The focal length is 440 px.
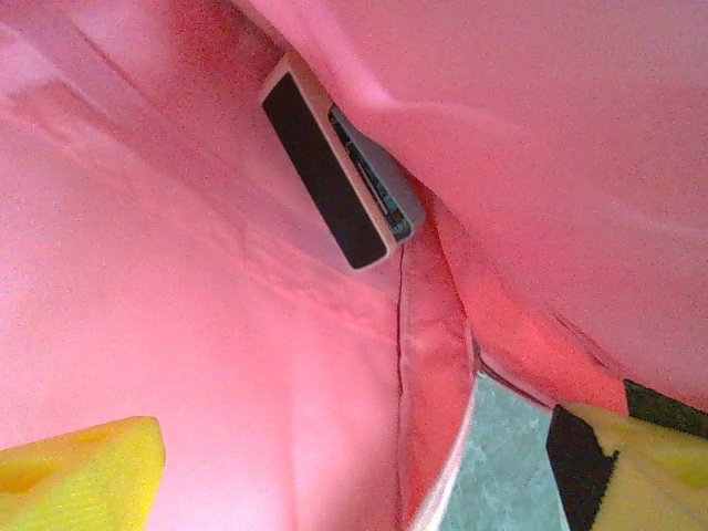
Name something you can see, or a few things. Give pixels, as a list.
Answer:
- white-and-teal stapler [337, 170]

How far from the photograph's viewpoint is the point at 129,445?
82 millimetres

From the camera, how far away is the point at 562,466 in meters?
0.088

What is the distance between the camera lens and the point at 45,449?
75 millimetres

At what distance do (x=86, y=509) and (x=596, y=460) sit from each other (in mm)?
86

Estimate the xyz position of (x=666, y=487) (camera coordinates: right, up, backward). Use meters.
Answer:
(0.044, -0.031, -0.060)

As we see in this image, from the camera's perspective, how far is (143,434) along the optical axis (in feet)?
0.287

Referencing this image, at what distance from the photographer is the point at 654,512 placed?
2.44 inches

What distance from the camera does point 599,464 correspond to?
0.246ft

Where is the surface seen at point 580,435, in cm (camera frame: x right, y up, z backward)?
(4.3, -3.2, -8.1)

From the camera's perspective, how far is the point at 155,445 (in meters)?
0.093

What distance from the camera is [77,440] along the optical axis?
0.079 m
